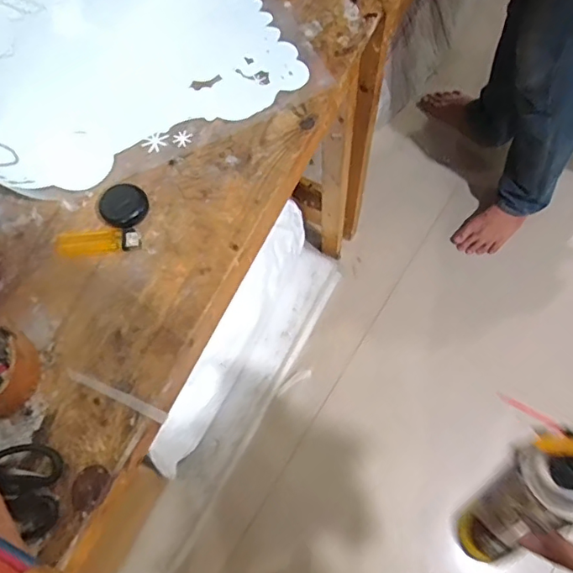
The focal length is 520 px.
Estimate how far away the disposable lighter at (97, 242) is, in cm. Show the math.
Opposite edges: (54, 246), (141, 239)
Actual size ≈ 9.0 cm
Size in pixels = sqrt((141 - 54)^2 + (246 - 239)^2) = 87 px
Depth = focal length * actual size / size in pixels = 520 * 9.0 / 87 = 53.8 cm
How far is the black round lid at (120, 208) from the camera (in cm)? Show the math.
Opposite edges: (97, 205), (149, 205)
Actual size ≈ 5.5 cm
Size in pixels = 149 - 97 = 52 px
Depth = focal length * actual size / size in pixels = 520 * 5.5 / 52 = 55.0 cm
